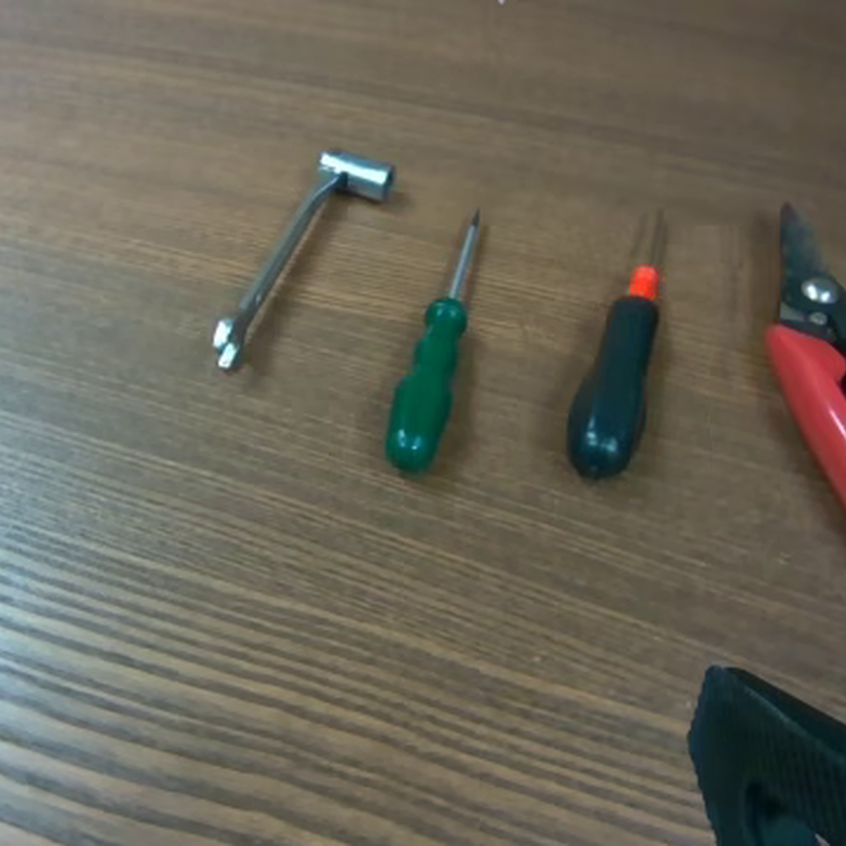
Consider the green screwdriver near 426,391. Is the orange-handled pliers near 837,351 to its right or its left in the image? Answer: Right
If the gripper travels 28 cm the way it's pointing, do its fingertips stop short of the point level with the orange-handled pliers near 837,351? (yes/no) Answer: No
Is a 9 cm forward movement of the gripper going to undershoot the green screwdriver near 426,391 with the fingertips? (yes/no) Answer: Yes
